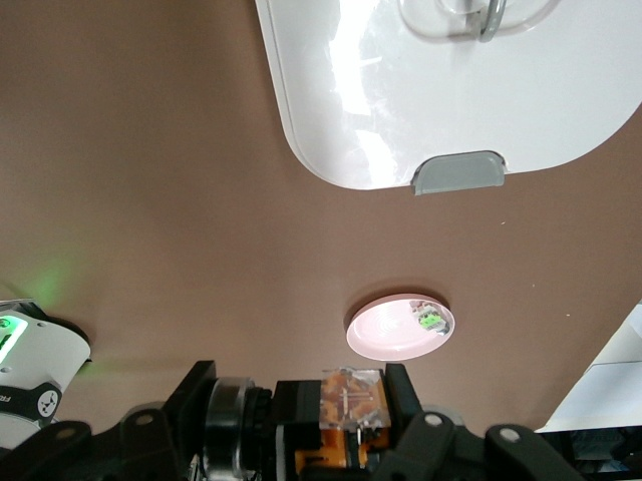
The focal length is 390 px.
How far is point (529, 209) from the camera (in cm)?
50.5
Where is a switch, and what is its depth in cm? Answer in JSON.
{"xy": [353, 393], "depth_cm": 13.4}
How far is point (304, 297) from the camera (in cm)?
60.7
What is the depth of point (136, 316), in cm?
62.0
